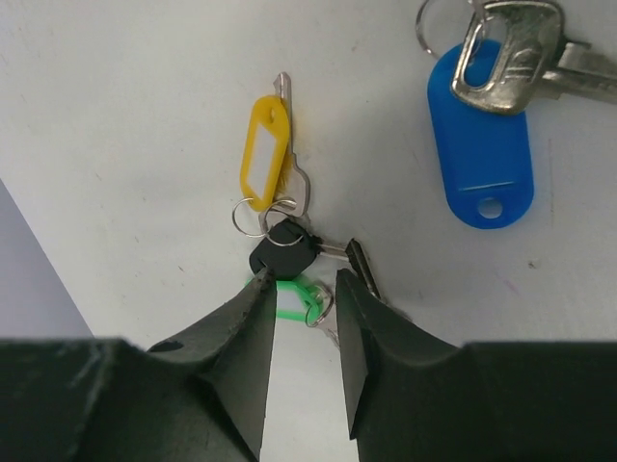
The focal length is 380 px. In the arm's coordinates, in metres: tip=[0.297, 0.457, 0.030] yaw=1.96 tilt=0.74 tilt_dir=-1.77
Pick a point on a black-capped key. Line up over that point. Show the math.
Black-capped key: at (281, 254)
Where the gripper would land: (322, 265)
Offset right in the image: about -0.017 m
Offset up in the image: about 0.001 m
Image right, in the arm's axes = (cos(yaw), sin(yaw)) = (cos(1.96), sin(1.96)) = (-0.379, 0.925)
Image up, in the arm's axes = (-sin(yaw), cos(yaw)) = (-0.925, -0.379)
Move = offset right * image right + offset up * image up = -0.017 * (-0.379, 0.925) + 0.001 * (-0.925, -0.379) = (0.006, -0.016) m
Goal = tip + move = (0.297, 0.457) + (0.006, -0.016) = (0.303, 0.441) m
Length of the move = sqrt(0.006^2 + (-0.016)^2) = 0.017 m
Lined up before moving (within 0.02 m)? 0.017 < 0.02, so yes
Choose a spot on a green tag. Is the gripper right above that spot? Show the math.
Green tag: at (294, 298)
Where the gripper would land: (322, 265)
Offset right in the image: about -0.013 m
Offset up in the image: about -0.022 m
Image right, in the arm's axes = (cos(yaw), sin(yaw)) = (cos(1.96), sin(1.96)) = (-0.379, 0.925)
Image up, in the arm's axes = (-sin(yaw), cos(yaw)) = (-0.925, -0.379)
Move = offset right * image right + offset up * image up = -0.013 * (-0.379, 0.925) + (-0.022) * (-0.925, -0.379) = (0.025, -0.004) m
Goal = tip + move = (0.297, 0.457) + (0.025, -0.004) = (0.322, 0.453) m
Length of the move = sqrt(0.025^2 + (-0.004)^2) = 0.025 m
Lined up (within 0.02 m)? 0.025 >= 0.02, so no
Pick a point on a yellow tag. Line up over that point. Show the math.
Yellow tag: at (265, 152)
Where the gripper would land: (322, 265)
Offset right in the image: about -0.024 m
Offset up in the image: about 0.045 m
Image right, in the arm's axes = (cos(yaw), sin(yaw)) = (cos(1.96), sin(1.96)) = (-0.379, 0.925)
Image up, in the arm's axes = (-sin(yaw), cos(yaw)) = (-0.925, -0.379)
Move = offset right * image right + offset up * image up = -0.024 * (-0.379, 0.925) + 0.045 * (-0.925, -0.379) = (-0.033, -0.039) m
Goal = tip + move = (0.297, 0.457) + (-0.033, -0.039) = (0.264, 0.418) m
Length of the move = sqrt((-0.033)^2 + (-0.039)^2) = 0.051 m
Lined up before moving (within 0.02 m)? 0.051 >= 0.02, so no
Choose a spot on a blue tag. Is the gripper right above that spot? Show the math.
Blue tag: at (480, 144)
Where the gripper would land: (322, 265)
Offset right in the image: about 0.053 m
Offset up in the image: about 0.060 m
Image right, in the arm's axes = (cos(yaw), sin(yaw)) = (cos(1.96), sin(1.96)) = (-0.379, 0.925)
Image up, in the arm's axes = (-sin(yaw), cos(yaw)) = (-0.925, -0.379)
Move = offset right * image right + offset up * image up = 0.053 * (-0.379, 0.925) + 0.060 * (-0.925, -0.379) = (-0.076, 0.026) m
Goal = tip + move = (0.297, 0.457) + (-0.076, 0.026) = (0.221, 0.483) m
Length of the move = sqrt((-0.076)^2 + 0.026^2) = 0.080 m
Lined up (within 0.02 m)? 0.080 >= 0.02, so no
